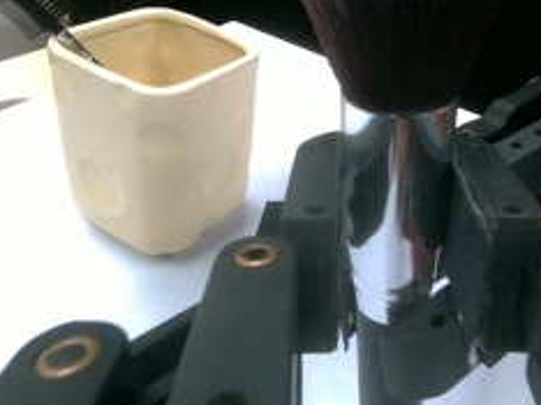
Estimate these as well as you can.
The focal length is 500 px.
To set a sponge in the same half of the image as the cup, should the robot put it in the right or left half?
left

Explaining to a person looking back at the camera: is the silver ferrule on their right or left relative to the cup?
left

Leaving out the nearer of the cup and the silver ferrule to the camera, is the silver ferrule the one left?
no

